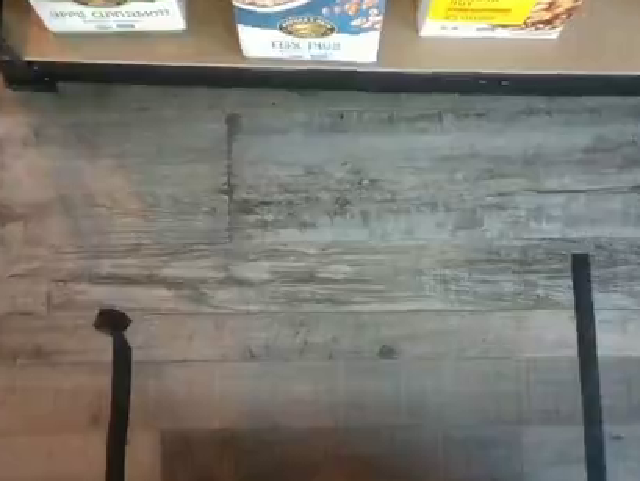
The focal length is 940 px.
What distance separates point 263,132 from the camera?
37.55 inches

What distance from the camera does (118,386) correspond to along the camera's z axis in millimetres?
923

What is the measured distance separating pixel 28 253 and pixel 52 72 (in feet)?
0.580

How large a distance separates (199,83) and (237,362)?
27.9 centimetres

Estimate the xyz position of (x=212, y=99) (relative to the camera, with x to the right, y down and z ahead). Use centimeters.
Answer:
(-10.9, -14.2, 95.9)

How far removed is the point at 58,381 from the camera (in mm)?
925

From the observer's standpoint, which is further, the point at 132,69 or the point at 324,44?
the point at 132,69

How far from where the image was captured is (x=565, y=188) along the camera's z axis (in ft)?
3.098

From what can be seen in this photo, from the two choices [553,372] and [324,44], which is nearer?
[324,44]

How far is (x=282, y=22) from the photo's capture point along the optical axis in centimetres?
79.7

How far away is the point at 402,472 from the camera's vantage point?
90.7 centimetres

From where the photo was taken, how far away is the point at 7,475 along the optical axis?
0.914 meters

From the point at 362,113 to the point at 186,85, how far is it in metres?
0.179

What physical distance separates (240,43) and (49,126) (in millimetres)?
221

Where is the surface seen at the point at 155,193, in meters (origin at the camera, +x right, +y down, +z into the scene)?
(-0.164, -0.047, 0.947)

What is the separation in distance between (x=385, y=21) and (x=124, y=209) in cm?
31.5

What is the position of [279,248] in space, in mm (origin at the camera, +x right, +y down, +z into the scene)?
(-41, 8, 937)

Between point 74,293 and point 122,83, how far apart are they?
0.706 feet

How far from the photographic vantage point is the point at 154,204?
94.5 centimetres

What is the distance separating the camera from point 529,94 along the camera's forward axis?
3.129 ft

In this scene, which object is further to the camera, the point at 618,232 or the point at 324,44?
the point at 618,232
